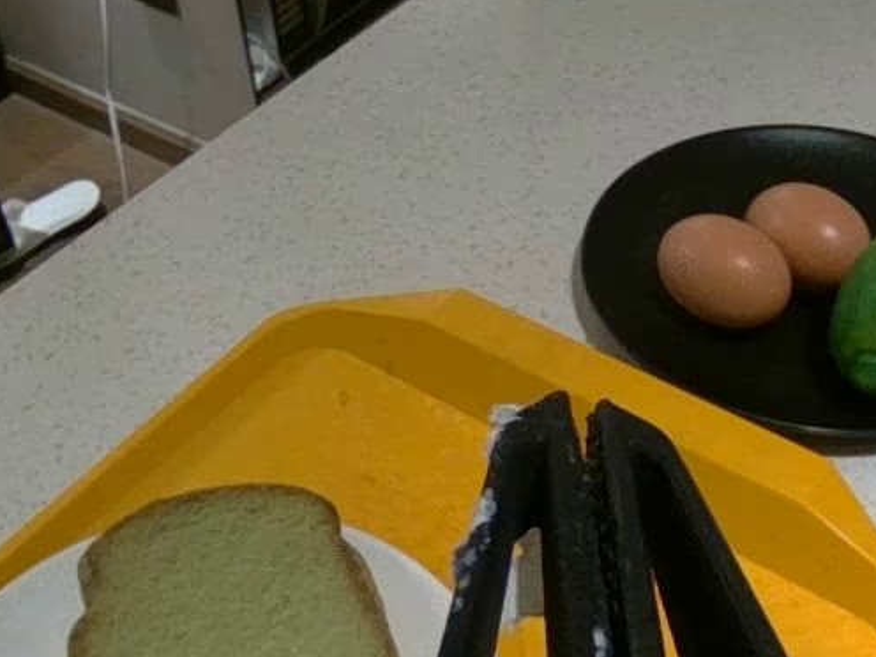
Width of the egg @ column 728, row 281 please. A rough figure will do. Say it as you would aloud. Six centimetres
Quick one: depth of the yellow tray @ column 375, row 378? A rough figure will do. Say it as you would aloud. Forty-nine centimetres
